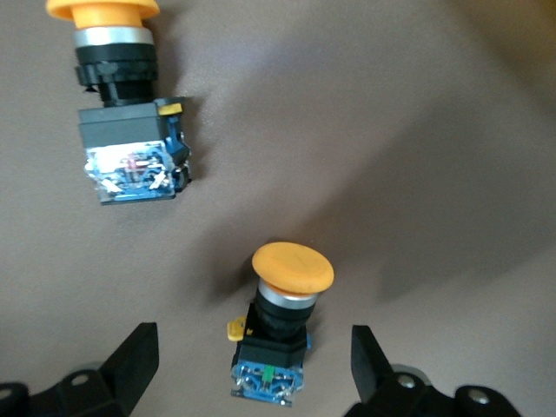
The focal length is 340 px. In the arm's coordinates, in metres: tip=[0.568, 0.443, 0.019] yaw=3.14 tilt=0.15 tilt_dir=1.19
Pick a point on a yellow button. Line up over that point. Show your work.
Yellow button: pixel (276, 326)
Spot straight below the gripper: (258, 332)
Offset right in the image ≈ 0.009 m
Offset up in the image ≈ 0.008 m
Image right, in the arm's axes = (cos(yaw), sin(yaw)) = (cos(3.14), sin(3.14)) = (-1.000, 0.002)
Image up, in the arm's axes = (-sin(yaw), cos(yaw)) = (-0.002, -1.000)
Move = offset right × image right + offset up × image up = 0.009 × (-1.000, 0.002) + 0.008 × (-0.002, -1.000) = (-0.009, -0.008) m
Target = tip + move = (0.568, 0.443) + (-0.009, -0.008) = (0.559, 0.435) m
Distance to move = √((-0.009)² + (-0.008)²) = 0.012 m
Lined up before moving (within 0.02 m)? 0.012 < 0.02, so yes
